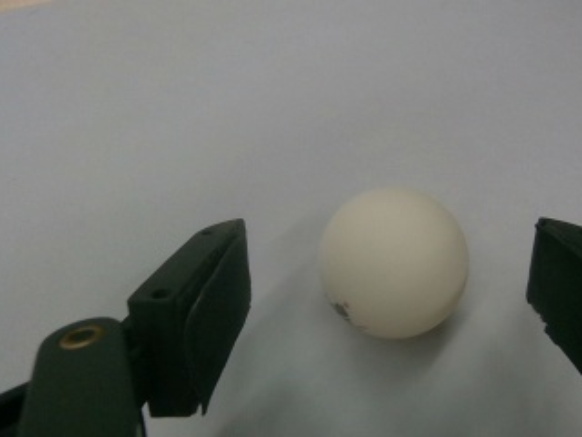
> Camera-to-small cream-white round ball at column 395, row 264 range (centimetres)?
9.0
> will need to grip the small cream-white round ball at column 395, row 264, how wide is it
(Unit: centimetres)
3.6
